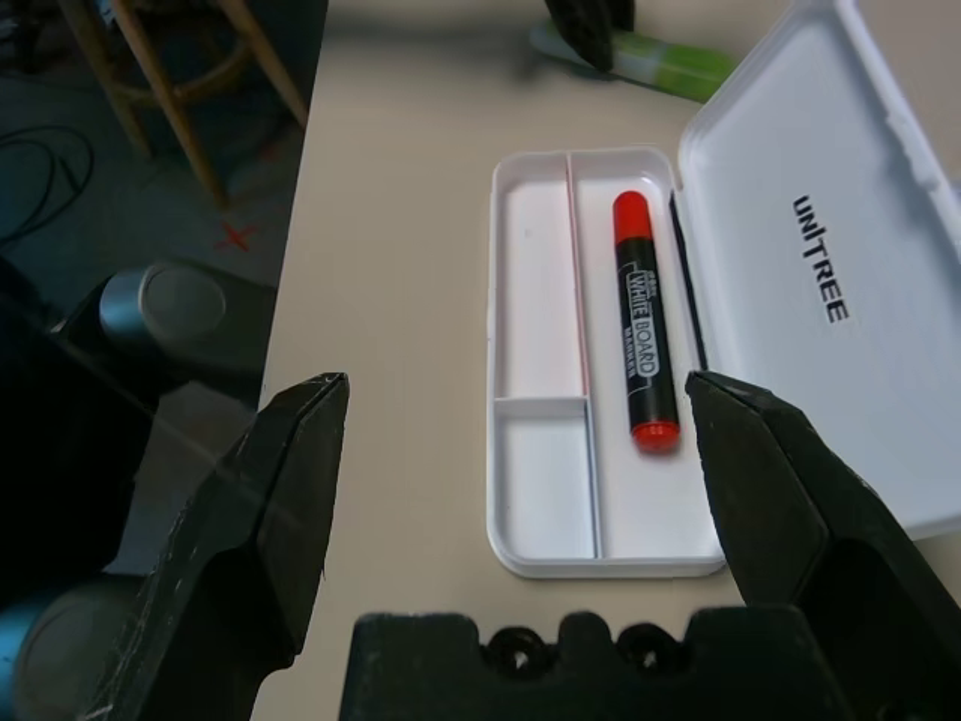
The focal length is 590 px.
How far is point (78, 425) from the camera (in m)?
0.384
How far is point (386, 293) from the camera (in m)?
0.271
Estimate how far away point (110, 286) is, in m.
0.426
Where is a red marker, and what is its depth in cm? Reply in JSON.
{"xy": [652, 404], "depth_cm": 21.4}
